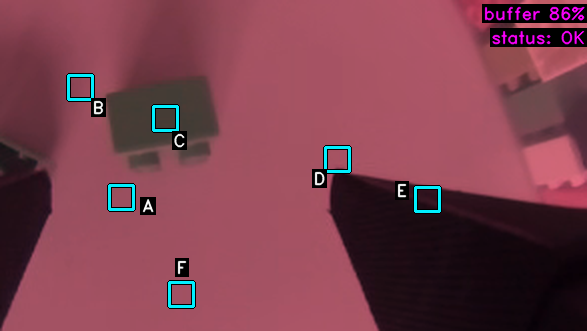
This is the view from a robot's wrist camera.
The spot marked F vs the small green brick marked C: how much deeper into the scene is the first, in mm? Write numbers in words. Twenty-six millimetres.
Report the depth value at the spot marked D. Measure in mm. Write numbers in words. One hundred seventy-three millimetres.
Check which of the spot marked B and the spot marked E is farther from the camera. The spot marked B.
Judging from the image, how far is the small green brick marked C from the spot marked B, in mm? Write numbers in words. Forty-eight millimetres.
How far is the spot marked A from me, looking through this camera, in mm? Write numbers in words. One hundred fifty-two millimetres.
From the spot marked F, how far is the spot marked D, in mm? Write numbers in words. Seventy-five millimetres.
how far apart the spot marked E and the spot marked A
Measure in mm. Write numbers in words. One hundred thirteen millimetres.
